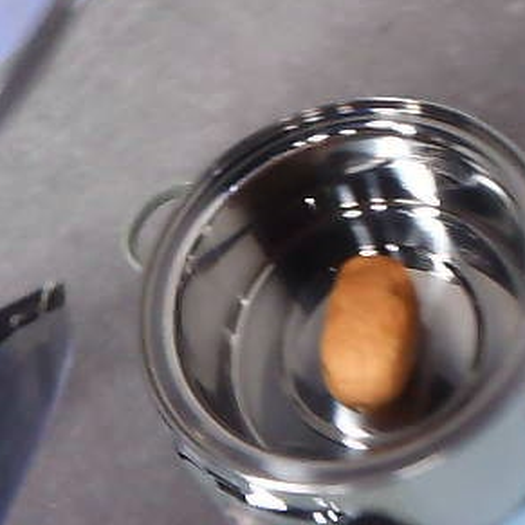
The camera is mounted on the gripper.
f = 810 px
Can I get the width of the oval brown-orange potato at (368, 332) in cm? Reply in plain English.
Just about 5.5 centimetres.
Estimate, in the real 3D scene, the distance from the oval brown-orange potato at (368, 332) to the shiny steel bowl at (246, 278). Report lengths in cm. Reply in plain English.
About 12.2 centimetres, straight-line.
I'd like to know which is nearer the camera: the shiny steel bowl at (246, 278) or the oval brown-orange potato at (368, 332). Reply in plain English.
Looks like the oval brown-orange potato.
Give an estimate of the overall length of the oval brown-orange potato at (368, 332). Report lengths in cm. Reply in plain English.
8.7 centimetres end to end.
